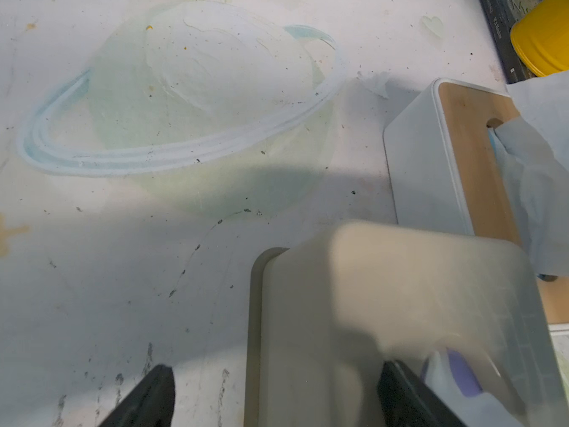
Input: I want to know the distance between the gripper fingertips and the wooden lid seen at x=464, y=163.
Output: About 18.1 cm.
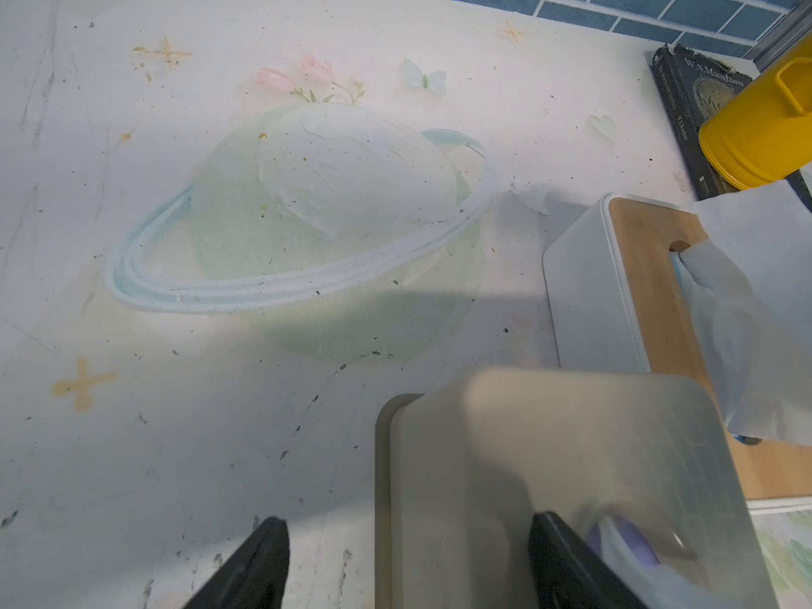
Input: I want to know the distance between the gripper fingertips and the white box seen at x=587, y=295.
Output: About 17.9 cm.
